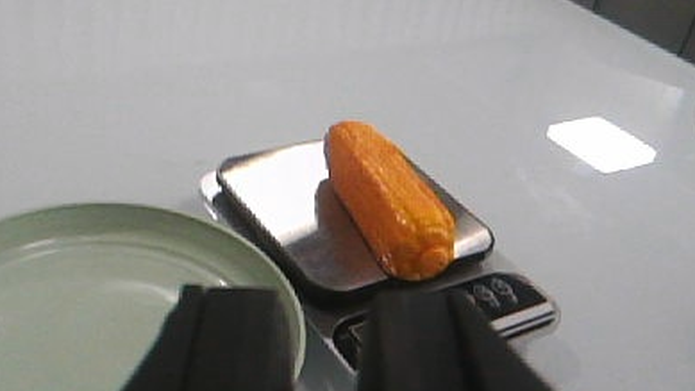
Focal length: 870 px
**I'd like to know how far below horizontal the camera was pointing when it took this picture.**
about 32 deg

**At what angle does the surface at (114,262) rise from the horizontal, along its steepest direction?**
about 6 deg

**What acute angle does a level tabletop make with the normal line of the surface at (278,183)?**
about 89 deg

